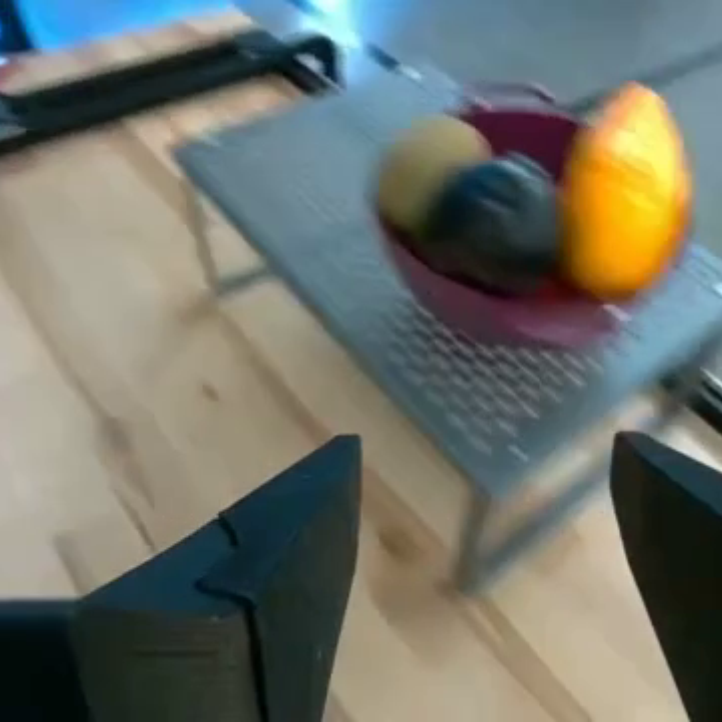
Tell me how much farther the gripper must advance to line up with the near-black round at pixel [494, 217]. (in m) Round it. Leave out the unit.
0.15
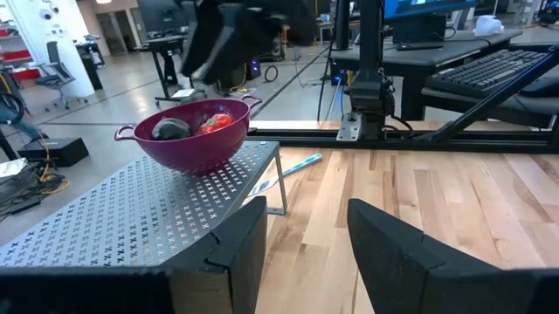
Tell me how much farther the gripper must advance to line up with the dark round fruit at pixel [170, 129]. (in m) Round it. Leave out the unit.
0.25
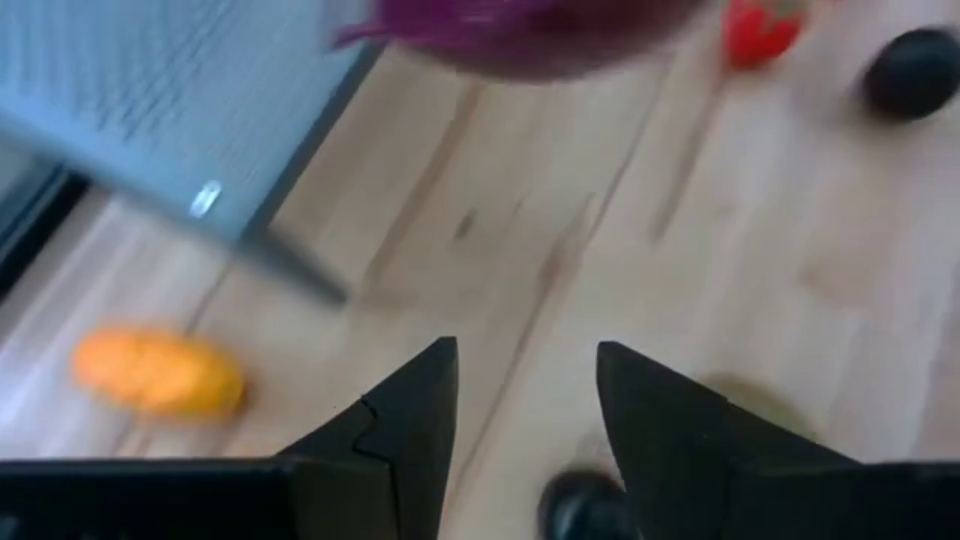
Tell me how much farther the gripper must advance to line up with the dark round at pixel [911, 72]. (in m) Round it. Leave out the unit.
0.24
